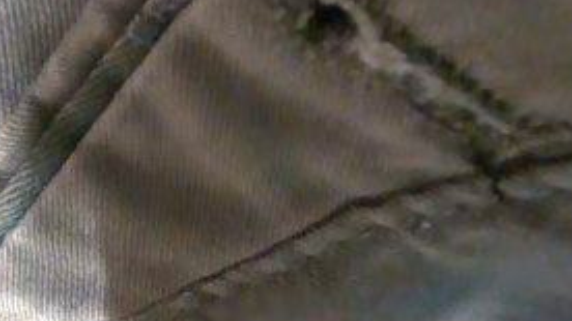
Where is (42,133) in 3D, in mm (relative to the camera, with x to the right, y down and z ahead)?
(-30, -3, 80)

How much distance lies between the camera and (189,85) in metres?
0.077

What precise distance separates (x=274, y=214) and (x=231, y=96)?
0.018 metres

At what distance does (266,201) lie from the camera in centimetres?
8.6

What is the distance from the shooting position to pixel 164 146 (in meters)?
0.082

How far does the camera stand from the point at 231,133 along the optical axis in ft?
0.265

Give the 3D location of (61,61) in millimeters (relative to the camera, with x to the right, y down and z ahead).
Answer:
(-26, -12, 75)

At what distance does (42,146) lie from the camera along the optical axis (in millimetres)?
81

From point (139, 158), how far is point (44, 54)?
0.017 meters

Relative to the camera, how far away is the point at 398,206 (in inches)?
3.39

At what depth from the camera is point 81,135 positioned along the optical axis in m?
0.080

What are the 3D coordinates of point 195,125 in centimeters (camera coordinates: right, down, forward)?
(-1.1, -0.4, 8.0)

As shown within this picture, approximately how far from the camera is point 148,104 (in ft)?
0.257

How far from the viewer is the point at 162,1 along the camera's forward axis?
7.1 cm
